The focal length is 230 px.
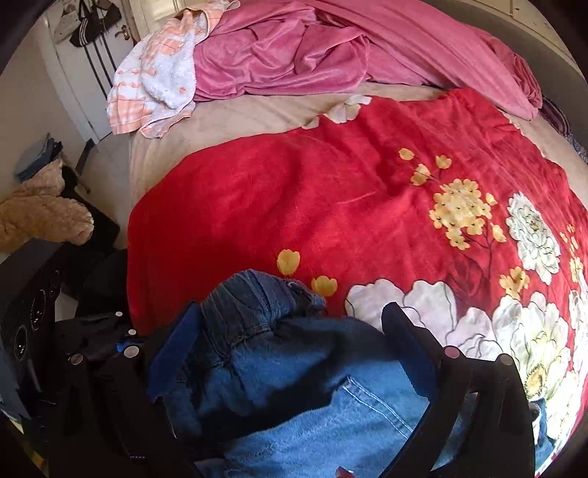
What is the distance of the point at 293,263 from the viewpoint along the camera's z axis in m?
0.158

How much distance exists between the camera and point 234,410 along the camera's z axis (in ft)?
0.277

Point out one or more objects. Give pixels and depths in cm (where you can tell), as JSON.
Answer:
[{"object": "orange-white towel", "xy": [158, 74], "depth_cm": 30.2}, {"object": "crumpled pink blanket", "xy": [312, 48], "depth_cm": 31.9}, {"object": "tan plush toy", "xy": [37, 213]}, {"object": "pants", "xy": [265, 305], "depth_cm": 9.7}]

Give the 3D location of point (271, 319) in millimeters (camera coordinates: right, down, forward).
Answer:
(-9, 33, 93)

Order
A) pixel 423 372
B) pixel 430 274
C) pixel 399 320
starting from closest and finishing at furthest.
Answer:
pixel 423 372 < pixel 399 320 < pixel 430 274

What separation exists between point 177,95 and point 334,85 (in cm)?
30.1

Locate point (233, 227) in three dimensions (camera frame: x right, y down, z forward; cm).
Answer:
(-4.9, -1.2, 18.3)

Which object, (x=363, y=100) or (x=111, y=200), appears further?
(x=111, y=200)

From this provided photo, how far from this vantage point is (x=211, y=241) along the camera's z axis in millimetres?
178

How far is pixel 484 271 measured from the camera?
13.9 centimetres

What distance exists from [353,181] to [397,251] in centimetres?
7.9

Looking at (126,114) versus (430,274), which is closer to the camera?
(430,274)

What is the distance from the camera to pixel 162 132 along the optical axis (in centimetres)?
31.1

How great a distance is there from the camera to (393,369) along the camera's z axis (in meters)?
0.085

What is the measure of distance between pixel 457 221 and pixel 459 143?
0.450 ft

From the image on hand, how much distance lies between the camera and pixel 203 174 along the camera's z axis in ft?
0.672

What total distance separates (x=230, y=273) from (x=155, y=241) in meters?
0.084

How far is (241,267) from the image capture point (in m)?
0.164
